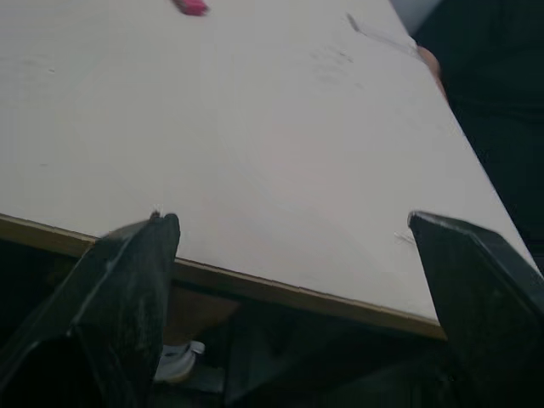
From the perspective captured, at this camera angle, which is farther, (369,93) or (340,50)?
(340,50)

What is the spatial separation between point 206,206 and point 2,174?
8.1cm

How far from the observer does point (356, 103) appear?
0.305m

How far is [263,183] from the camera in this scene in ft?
0.593

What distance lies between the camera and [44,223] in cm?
12.3

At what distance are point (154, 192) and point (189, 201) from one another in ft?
0.052

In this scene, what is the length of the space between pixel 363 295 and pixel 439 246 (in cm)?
7.9

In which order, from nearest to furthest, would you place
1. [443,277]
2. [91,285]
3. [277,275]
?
[91,285], [443,277], [277,275]

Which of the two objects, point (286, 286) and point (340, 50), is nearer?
point (286, 286)

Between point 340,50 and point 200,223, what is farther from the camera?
point 340,50

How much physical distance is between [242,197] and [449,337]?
0.111m

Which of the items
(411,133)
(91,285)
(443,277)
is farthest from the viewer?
(411,133)

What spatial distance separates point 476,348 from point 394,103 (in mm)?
314

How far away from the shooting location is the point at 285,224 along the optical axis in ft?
0.546

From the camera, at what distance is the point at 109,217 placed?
0.134 metres

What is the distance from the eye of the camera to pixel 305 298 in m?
0.150

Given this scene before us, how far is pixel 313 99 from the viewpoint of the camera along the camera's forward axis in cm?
27.5

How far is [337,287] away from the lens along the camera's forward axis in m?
0.152

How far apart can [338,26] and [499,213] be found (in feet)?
1.063

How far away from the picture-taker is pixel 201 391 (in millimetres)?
781

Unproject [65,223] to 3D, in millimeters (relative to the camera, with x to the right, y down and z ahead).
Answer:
(-80, 8, 125)

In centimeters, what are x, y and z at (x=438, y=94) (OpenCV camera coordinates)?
(20.6, -13.7, 41.7)

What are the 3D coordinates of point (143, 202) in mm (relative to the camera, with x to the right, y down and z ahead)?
(-57, 0, 143)
